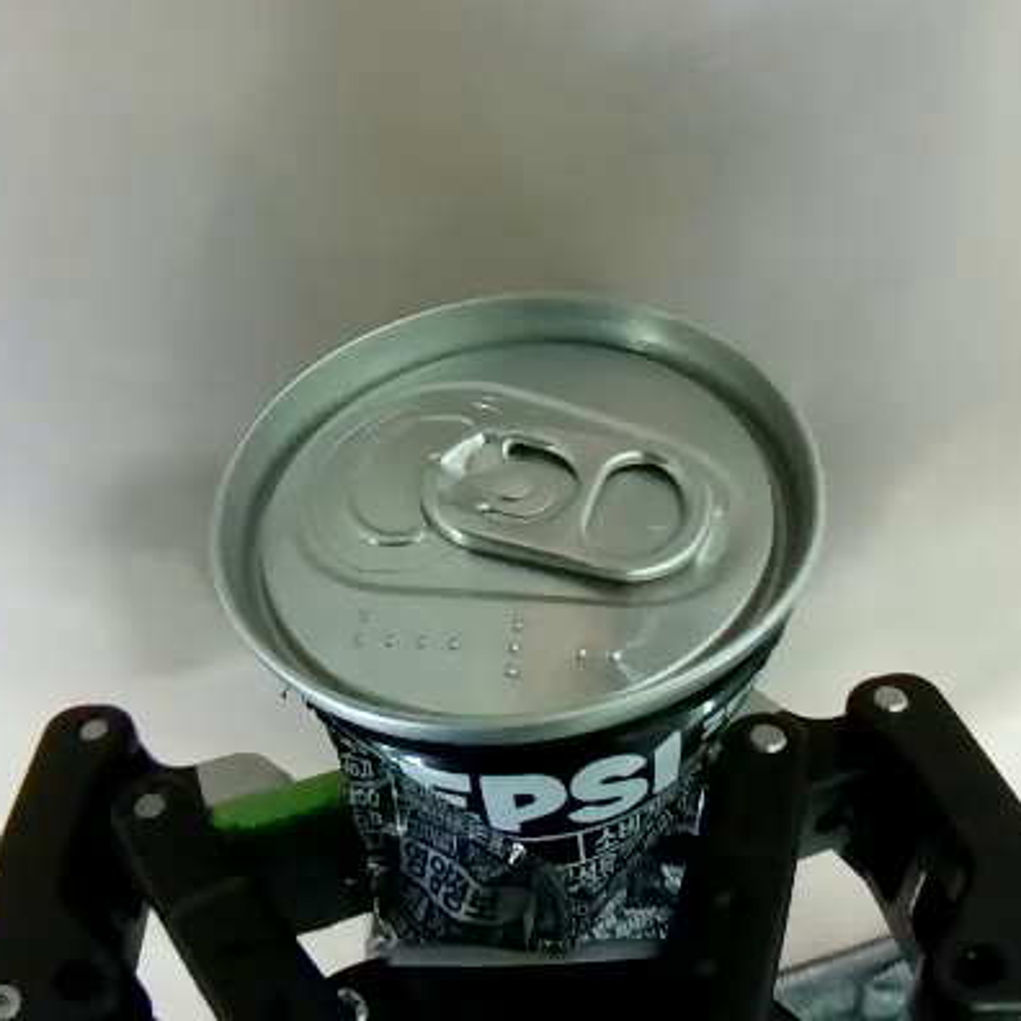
[request] Grasp planning: width of the dark metal drink can, in inches? Round it.
[reply] Roughly 2 inches.
[request] For this image, determine the depth of the dark metal drink can. I need it in inches. Round it.
[reply] Roughly 4 inches.
